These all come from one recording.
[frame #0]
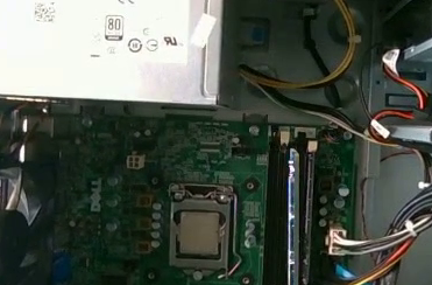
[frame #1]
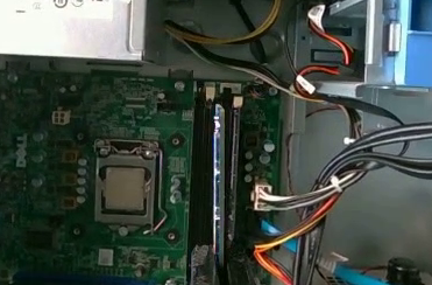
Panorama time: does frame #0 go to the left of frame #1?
Yes.
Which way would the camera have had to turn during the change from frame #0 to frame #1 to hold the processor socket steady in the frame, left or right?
Left.
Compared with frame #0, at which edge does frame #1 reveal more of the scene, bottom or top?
Bottom.
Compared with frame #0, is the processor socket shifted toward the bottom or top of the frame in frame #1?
Top.
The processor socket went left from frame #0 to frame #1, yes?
Yes.
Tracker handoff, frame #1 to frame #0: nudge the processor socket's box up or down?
Down.
